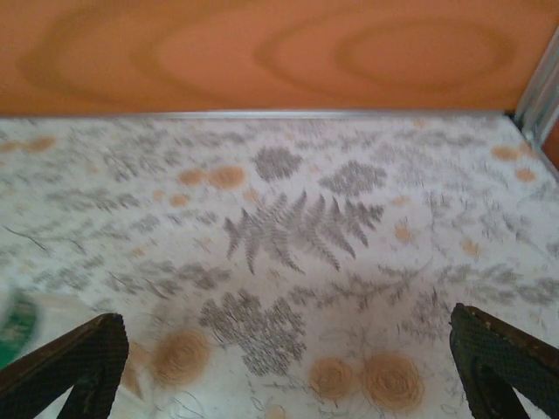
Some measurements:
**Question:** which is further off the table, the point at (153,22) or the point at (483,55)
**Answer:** point at (153,22)

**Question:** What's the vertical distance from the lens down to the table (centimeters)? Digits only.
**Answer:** 24.1

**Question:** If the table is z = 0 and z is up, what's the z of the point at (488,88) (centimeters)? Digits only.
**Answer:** 1.8

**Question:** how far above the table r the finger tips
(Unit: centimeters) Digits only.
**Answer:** 15.0

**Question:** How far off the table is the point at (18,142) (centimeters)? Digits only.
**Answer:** 0.0

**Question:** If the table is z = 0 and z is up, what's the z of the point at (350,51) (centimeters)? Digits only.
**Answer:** 6.7

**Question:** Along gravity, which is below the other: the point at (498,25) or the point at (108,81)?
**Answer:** point at (108,81)

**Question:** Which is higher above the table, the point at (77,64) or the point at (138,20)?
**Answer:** point at (138,20)

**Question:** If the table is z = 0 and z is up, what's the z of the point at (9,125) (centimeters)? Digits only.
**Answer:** 0.0

